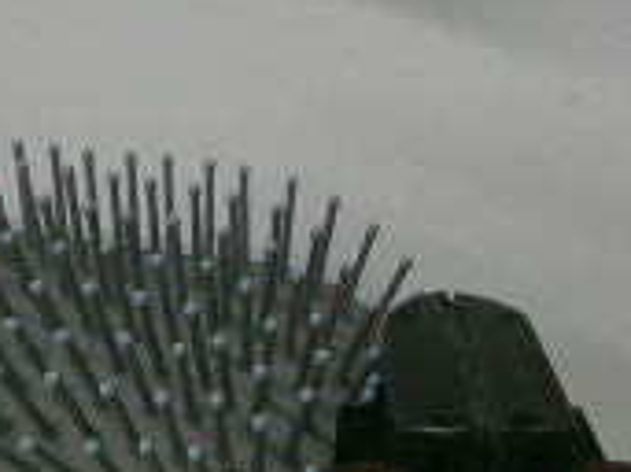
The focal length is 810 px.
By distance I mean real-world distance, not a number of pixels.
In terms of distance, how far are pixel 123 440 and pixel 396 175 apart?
0.277ft

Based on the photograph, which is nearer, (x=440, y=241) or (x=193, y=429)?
(x=193, y=429)

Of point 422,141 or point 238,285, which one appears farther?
point 422,141

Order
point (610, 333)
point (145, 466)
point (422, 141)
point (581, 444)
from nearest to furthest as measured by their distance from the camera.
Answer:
point (581, 444) < point (145, 466) < point (610, 333) < point (422, 141)

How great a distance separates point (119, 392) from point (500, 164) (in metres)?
0.093

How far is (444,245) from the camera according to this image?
0.497ft

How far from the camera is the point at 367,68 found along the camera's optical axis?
185 millimetres

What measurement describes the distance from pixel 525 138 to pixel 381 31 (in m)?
0.047

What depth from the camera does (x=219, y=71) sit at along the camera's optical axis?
18.9 cm

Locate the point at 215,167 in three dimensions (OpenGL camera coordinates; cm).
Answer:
(-2.0, 1.4, -17.0)

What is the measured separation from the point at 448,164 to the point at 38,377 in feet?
0.303

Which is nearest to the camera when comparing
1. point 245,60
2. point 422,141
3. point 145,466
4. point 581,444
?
point 581,444

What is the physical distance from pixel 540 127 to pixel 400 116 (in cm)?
3.0

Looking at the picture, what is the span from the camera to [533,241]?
5.90 inches

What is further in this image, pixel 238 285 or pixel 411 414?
pixel 238 285

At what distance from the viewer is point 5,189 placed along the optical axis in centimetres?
17.3

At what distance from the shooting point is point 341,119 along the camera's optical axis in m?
0.175

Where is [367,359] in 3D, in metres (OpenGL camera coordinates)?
(0.007, -0.017, -0.110)

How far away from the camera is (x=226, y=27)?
19.9 centimetres

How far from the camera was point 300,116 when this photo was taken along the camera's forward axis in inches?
6.97

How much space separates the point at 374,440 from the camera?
0.278 ft

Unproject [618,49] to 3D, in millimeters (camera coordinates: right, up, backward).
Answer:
(68, 42, -180)

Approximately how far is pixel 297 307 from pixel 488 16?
111 mm
